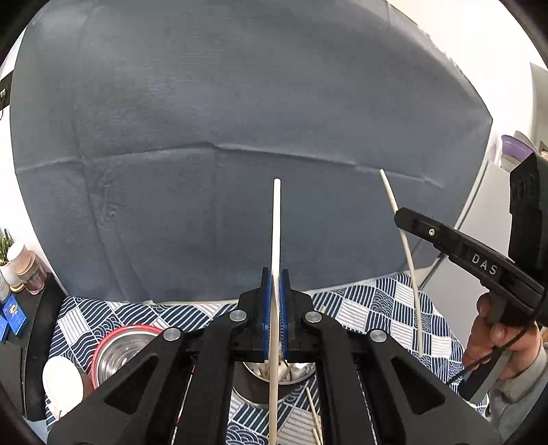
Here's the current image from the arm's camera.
**Work out how far point (389,159) is from the camera's viewpoint.
[A] 2229 mm
[B] 1161 mm
[C] 604 mm
[D] 315 mm**
D

**Depth difference? the checked tablecloth @ (384,308) vs. point (123,100).
[A] 145 mm
[B] 599 mm
[C] 295 mm**
C

**How far is the dark cup @ (254,388) from me, looking through this camera?
[A] 57 mm
[B] 195 mm
[C] 31 mm
[D] 105 mm**
B

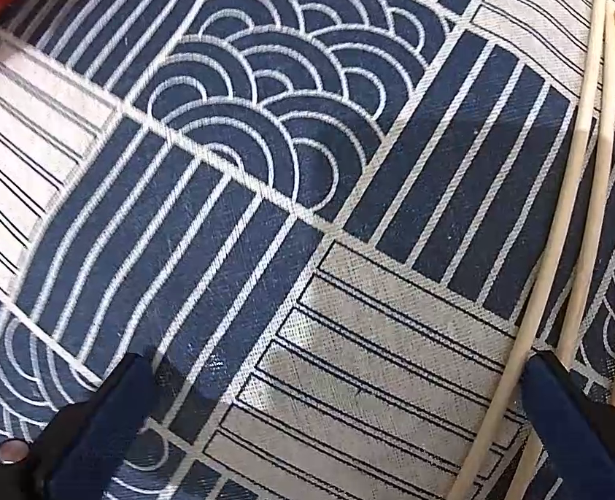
**Work out how far the blue patterned tablecloth @ (261,209) is from the camera's viewpoint.
[A] 49 mm
[B] 215 mm
[C] 450 mm
[D] 103 mm**
D

**How far is point (346,166) from me, looking through this camera?
[A] 102 mm
[B] 409 mm
[C] 257 mm
[D] 162 mm**
A

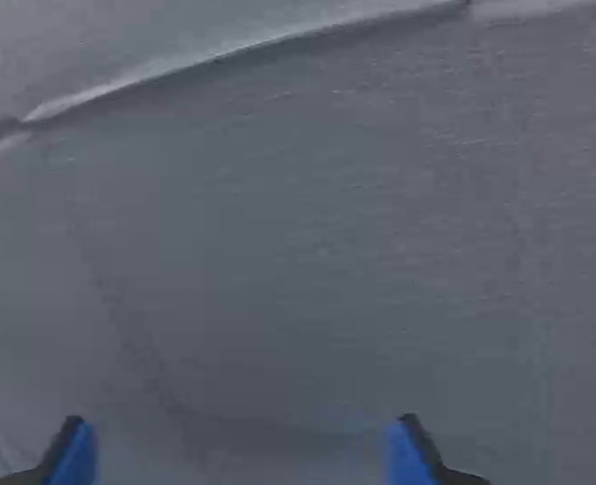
**Work out how far point (208,325) is from the camera's viewpoint.
[A] 1032 mm
[B] 143 mm
[C] 534 mm
[D] 277 mm**
D

**How far is point (46,364) from me, looking through this camera?
[A] 166 mm
[B] 320 mm**
B

